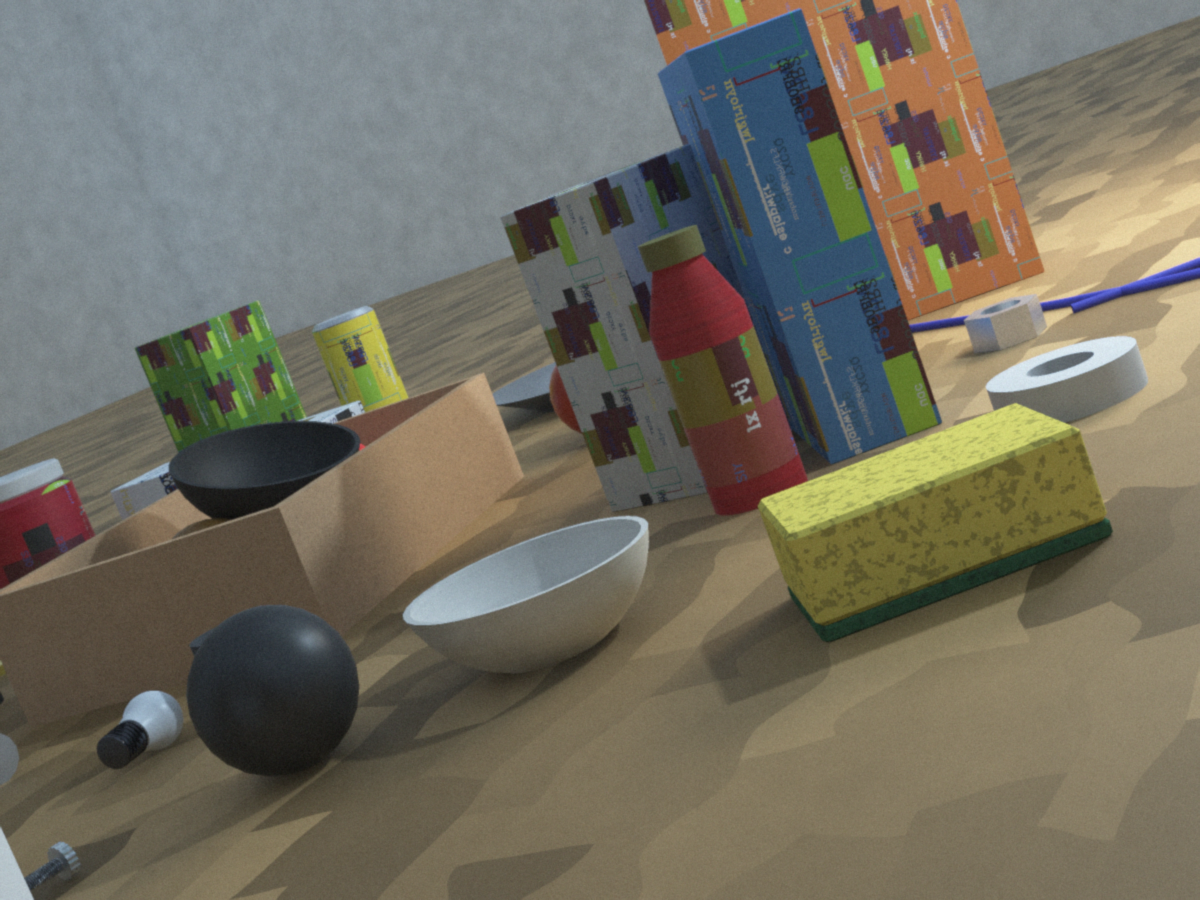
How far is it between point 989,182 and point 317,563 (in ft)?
1.833

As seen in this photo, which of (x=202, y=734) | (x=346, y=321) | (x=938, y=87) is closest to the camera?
(x=202, y=734)

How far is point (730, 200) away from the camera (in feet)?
2.798

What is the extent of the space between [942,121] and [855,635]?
0.659 m

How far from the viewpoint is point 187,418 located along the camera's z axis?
1.454m

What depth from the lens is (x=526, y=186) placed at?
465.5 centimetres

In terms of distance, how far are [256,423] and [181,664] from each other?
581 millimetres

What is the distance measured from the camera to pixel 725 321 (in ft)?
2.635

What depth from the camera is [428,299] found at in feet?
13.268

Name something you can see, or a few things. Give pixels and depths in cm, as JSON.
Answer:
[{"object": "box", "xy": [801, 237], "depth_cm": 82.9}, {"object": "bottle", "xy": [718, 377], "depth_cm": 80.5}]

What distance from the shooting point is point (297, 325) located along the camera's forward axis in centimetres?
518.4

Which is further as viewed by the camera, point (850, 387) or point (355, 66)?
point (355, 66)

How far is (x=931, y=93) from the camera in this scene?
1158 millimetres

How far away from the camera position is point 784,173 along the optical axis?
2.704ft

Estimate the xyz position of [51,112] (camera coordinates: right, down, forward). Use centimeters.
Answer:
(-161.9, -99.6, 503.4)

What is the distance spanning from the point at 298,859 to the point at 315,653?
98 mm

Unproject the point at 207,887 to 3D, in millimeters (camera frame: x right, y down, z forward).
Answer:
(-133, 149, 579)

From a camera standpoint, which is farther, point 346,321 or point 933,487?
point 346,321
